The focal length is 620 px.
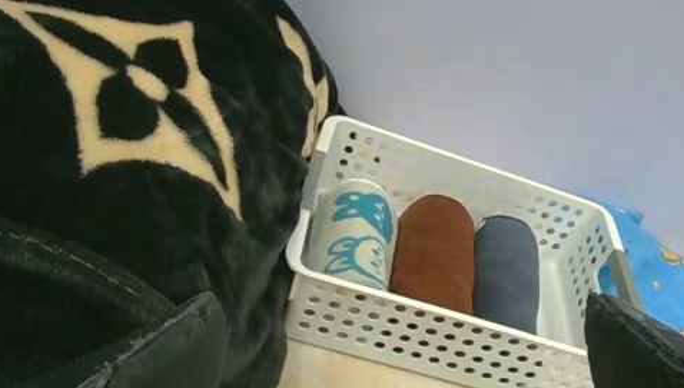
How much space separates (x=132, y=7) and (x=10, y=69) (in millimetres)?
104

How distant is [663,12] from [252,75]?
0.42 m

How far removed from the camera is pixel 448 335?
17.51 inches

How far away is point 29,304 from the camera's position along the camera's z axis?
219 millimetres

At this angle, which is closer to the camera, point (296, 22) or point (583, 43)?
point (296, 22)

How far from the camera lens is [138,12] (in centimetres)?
37.2

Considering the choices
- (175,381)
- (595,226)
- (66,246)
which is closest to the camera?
(175,381)

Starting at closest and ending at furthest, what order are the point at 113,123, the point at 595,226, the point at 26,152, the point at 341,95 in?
the point at 26,152 < the point at 113,123 < the point at 595,226 < the point at 341,95

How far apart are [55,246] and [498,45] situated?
0.50 m

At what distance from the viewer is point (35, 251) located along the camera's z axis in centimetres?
22.8

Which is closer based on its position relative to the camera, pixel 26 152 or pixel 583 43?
pixel 26 152

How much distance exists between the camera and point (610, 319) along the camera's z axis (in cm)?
12.6

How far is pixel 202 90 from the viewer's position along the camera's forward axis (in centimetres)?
36.0

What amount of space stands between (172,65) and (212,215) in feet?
0.31

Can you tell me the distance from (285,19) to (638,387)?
43.3 cm

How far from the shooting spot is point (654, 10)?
58.5 centimetres

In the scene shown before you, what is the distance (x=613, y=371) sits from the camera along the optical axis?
4.82 inches

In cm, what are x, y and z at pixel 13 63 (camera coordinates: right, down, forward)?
(-14.4, -5.7, 29.1)

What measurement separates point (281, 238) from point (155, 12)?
0.506 feet

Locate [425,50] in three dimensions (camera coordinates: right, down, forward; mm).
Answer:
(87, -146, 638)

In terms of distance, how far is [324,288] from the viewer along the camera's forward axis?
1.400 feet

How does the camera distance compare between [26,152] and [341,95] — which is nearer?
[26,152]

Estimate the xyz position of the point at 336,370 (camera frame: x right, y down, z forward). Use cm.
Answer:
(-0.3, 13.3, 46.4)
